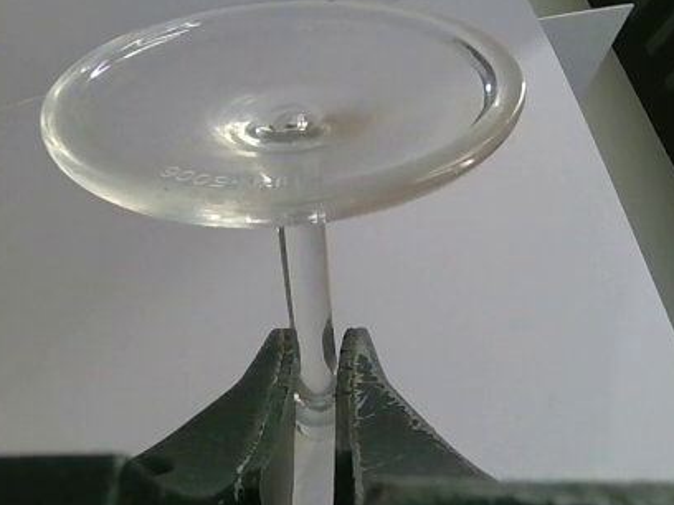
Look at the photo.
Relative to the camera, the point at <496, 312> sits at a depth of 28.5 inches.
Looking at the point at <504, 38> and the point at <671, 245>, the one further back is the point at <671, 245>.
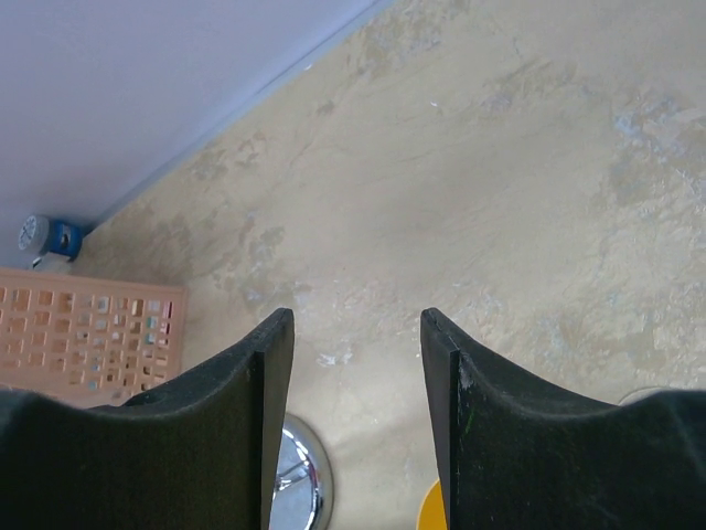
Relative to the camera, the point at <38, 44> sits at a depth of 17.6 inches.
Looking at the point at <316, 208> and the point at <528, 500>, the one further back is the point at <316, 208>.
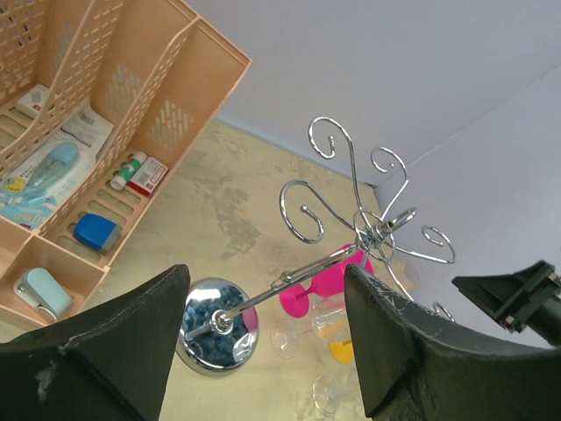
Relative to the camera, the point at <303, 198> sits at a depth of 33.3 inches.
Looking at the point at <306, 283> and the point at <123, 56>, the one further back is the point at <306, 283>.
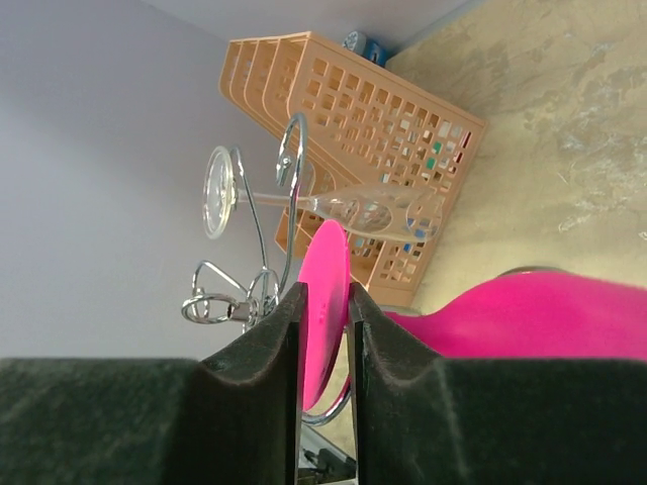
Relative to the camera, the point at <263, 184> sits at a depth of 33.2 inches.
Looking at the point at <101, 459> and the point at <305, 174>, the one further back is the point at <305, 174>.
